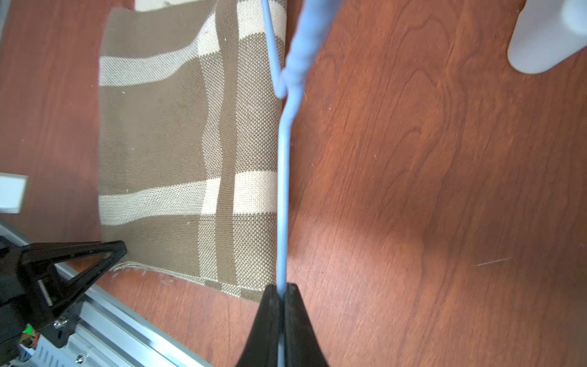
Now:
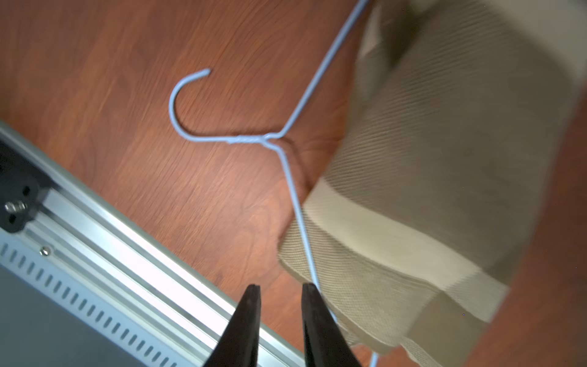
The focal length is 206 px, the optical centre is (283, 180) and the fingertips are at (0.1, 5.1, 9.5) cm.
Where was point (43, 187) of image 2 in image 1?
[79, 301]
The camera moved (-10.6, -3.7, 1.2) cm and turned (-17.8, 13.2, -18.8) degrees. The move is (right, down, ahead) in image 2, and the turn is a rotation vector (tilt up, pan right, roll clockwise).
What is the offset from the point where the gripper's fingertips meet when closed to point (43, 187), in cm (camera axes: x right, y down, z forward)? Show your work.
Same point in image 1: (79, 301)
Lens distortion: small
With the camera's turn undone = (79, 301) rotated by (17.8, -13.2, 18.8) degrees = (-44, 159)
Shift in x = -44 - 43 = -87 px
Pixels from centre = -44 - 283 = -327 px
Depth = (focal length × move right - pixels from centre × move ahead) / shift = (206 × (-10.6) - (-327) × 1.2) / (-87) = (-2183.6 - (-392.4)) / (-87) = -1791.2 / (-87) = 20.6 cm
Right of the camera = (x - centre x) × depth / focal length = (43 - 283) × 20.6 / 206 = -24.0 cm
Down from the camera = (y - centre y) × depth / focal length = (187 - 180) × 20.6 / 206 = 0.7 cm
From the fingertips = (right, down, depth) - fingertips = (-24.0, 0.7, 20.6) - (0.1, 5.1, 9.5) = (-24.1, -4.4, 11.1) cm
Between the fingers? no
